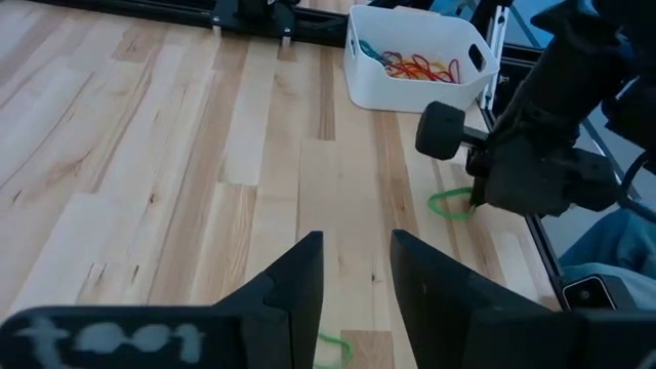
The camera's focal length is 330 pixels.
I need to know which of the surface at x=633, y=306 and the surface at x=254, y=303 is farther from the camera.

the surface at x=633, y=306

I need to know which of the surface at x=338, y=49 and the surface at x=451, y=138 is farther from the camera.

the surface at x=338, y=49

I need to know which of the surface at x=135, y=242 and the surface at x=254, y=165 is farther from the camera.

the surface at x=254, y=165

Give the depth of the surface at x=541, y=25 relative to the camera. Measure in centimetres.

around 26.1 centimetres

